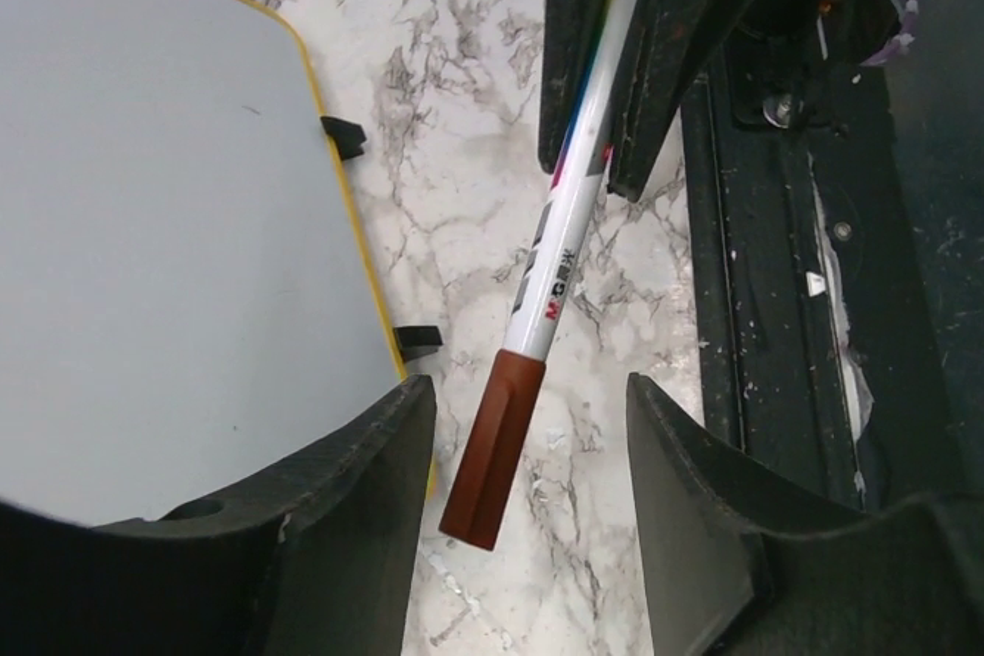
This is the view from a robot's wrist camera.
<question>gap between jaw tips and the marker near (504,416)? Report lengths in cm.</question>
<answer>~2.3 cm.</answer>
